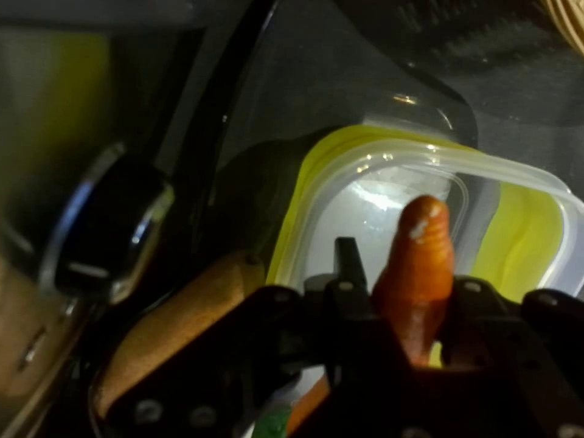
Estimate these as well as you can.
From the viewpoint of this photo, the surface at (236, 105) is 19.9cm away.
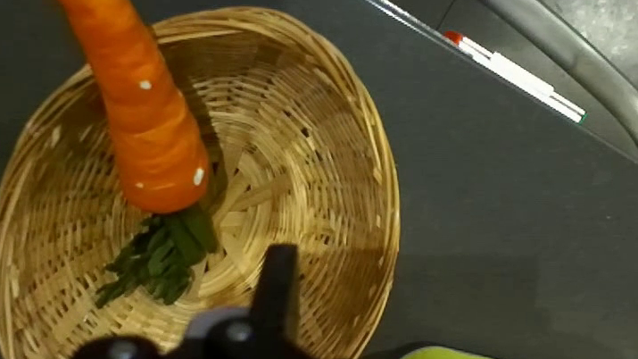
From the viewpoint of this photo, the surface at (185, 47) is 26.9cm away.
